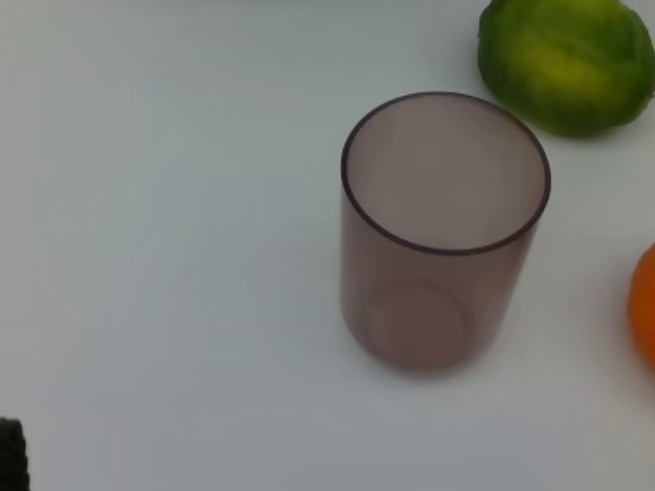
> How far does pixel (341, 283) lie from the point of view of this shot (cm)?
38.3
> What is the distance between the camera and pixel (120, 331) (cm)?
39.8
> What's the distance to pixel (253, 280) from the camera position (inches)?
16.3
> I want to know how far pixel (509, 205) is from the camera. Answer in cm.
34.5
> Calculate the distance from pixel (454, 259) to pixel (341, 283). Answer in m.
0.080
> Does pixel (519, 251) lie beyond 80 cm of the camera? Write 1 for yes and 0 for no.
0
